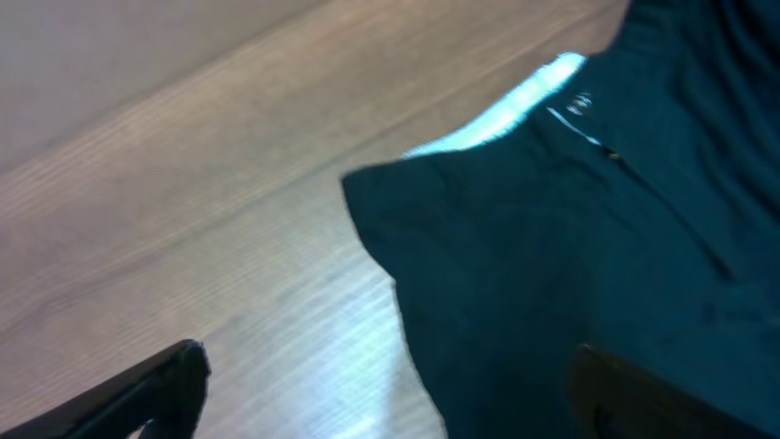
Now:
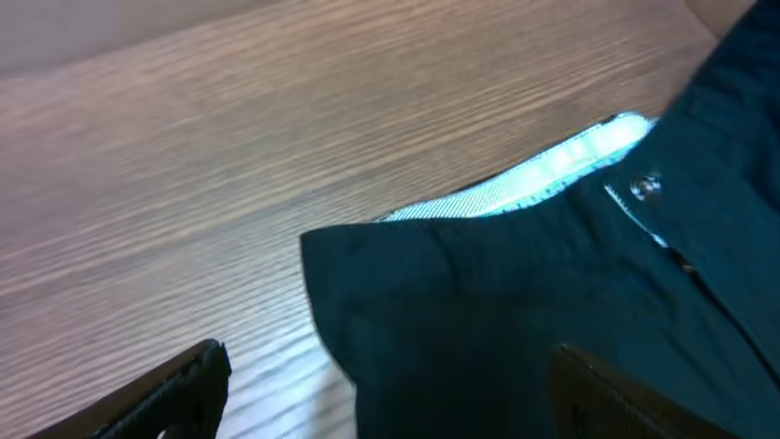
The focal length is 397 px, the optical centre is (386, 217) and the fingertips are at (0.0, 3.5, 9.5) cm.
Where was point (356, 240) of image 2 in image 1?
[377, 176]
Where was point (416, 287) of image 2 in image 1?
[423, 200]
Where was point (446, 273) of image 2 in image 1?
[443, 189]
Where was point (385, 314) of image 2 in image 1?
[404, 220]
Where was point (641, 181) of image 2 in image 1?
[574, 100]
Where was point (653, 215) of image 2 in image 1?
[588, 123]
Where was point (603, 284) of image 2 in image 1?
[555, 178]
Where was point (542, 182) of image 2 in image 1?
[510, 116]
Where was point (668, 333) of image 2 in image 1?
[604, 204]
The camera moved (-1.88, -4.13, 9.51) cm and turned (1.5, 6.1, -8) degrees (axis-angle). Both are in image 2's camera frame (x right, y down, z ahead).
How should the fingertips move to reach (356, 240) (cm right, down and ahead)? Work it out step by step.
Same point in image 1: (377, 176)
Lens distortion: small
With the camera's turn undone = (377, 176) rotated by (-1.5, -6.1, 8) degrees = (340, 182)
Parallax in y = 182 - 240 = -58 px
Pixels from centre = 182 - 217 = -35 px
Depth = (focal length * move down - pixels from centre * move ahead) / parallax = (397 * (-4.13) - (-35) * 9.51) / (-58) = (-1639.61 - (-332.85)) / (-58) = -1306.76 / (-58) = 22.5 cm
Right of the camera = (x - centre x) * depth / focal length = (356 - 386) * 22.5 / 397 = -1.7 cm
Down from the camera = (y - centre y) * depth / focal length = (240 - 217) * 22.5 / 397 = 1.3 cm
From the fingertips = (right, down, depth) - fingertips = (-1.7, 1.3, 22.5) - (0.0, 3.5, 9.5) = (-1.7, -2.2, 13.0) cm
Between the fingers? no
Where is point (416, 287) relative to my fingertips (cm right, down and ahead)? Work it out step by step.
Same point in image 1: (423, 200)
Lens distortion: small
With the camera's turn undone = (423, 200) rotated by (-1.5, -6.1, 8) degrees = (382, 213)
Parallax in y = 213 - 287 = -74 px
Pixels from centre = 213 - 217 = -4 px
Depth = (focal length * move down - pixels from centre * move ahead) / parallax = (397 * (-4.13) - (-4) * 9.51) / (-74) = (-1639.61 - (-38.04)) / (-74) = -1601.57 / (-74) = 21.6 cm
Right of the camera = (x - centre x) * depth / focal length = (416 - 386) * 21.6 / 397 = 1.6 cm
Down from the camera = (y - centre y) * depth / focal length = (287 - 217) * 21.6 / 397 = 3.8 cm
From the fingertips = (right, down, depth) - fingertips = (1.6, 3.8, 21.6) - (0.0, 3.5, 9.5) = (1.6, 0.3, 12.1) cm
Between the fingers? no
